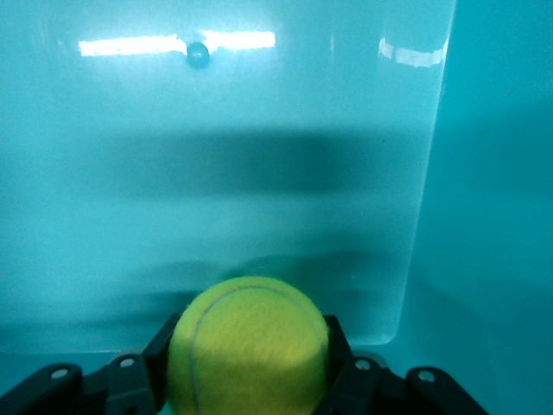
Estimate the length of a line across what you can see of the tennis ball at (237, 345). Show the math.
Actual size ≈ 6.1 cm
Opposite edges: (169, 345), (327, 345)
Size in the image = 327 − 169 = 158 px
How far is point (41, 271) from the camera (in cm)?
16.8
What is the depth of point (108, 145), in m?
0.151
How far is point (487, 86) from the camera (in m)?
0.135
